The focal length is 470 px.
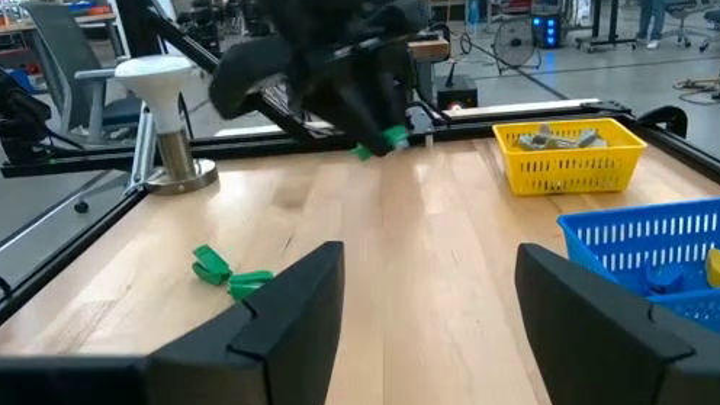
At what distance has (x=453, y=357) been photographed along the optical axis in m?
0.338

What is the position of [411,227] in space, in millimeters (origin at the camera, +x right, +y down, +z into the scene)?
(57, 27, 516)

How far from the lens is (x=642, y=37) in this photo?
4.020 metres

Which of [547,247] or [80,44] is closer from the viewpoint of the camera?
[547,247]

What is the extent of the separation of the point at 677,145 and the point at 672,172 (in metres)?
0.079

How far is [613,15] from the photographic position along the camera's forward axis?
12.709 feet

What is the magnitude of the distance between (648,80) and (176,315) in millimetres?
3711

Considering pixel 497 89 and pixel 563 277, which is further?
pixel 497 89

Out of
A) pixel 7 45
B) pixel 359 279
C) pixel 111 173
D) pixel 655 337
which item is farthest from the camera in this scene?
pixel 7 45

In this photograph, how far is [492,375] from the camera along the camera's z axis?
0.318m

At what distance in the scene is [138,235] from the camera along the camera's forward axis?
0.570 metres

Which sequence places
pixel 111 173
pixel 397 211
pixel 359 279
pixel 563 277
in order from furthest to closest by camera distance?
pixel 111 173, pixel 397 211, pixel 359 279, pixel 563 277

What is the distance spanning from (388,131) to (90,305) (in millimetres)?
323

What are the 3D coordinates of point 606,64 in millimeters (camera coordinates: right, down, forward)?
(2055, -1151, 3739)

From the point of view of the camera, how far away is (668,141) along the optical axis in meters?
0.637

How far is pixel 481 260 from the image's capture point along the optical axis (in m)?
0.443

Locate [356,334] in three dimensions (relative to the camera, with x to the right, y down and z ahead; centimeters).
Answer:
(-0.2, 10.3, 37.3)

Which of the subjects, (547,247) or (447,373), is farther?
(547,247)

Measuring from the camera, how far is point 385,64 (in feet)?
1.097

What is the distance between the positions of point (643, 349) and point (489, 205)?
0.495m

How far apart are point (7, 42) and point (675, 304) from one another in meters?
3.947

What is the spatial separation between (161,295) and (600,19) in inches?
183.02

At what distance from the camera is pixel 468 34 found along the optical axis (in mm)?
3747
